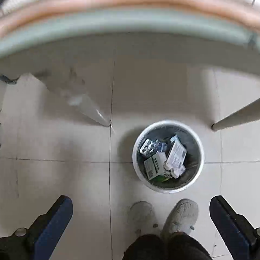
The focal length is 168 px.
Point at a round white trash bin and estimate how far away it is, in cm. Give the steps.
Pixel: (198, 165)
Opposite edges: (132, 156), (204, 156)
Apparent size = 204 − 132 = 72 px
Physical size ≈ 24.3 cm
Distance = focal length × physical size ÷ apparent size = 168 × 24.3 ÷ 72 = 56.7 cm
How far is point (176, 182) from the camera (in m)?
0.586
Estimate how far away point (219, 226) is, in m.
0.094
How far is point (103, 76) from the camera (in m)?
0.810
